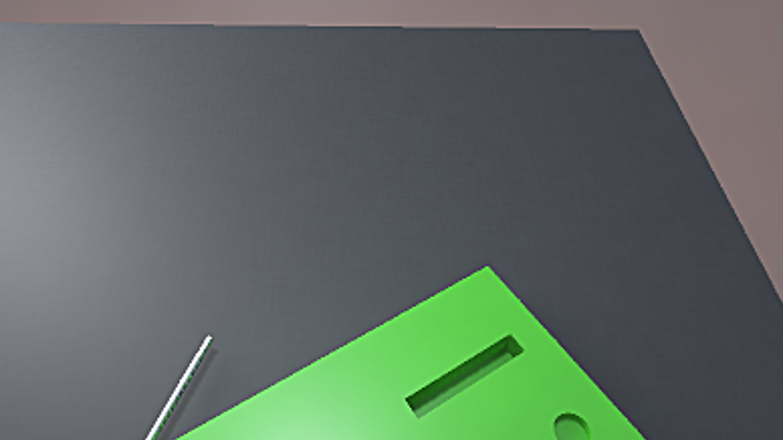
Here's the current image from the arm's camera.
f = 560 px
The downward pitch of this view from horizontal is 51 deg.
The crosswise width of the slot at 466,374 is 0.4in.
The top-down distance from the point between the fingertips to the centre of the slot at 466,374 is 3.4in.
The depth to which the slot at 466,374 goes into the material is 0.6in.
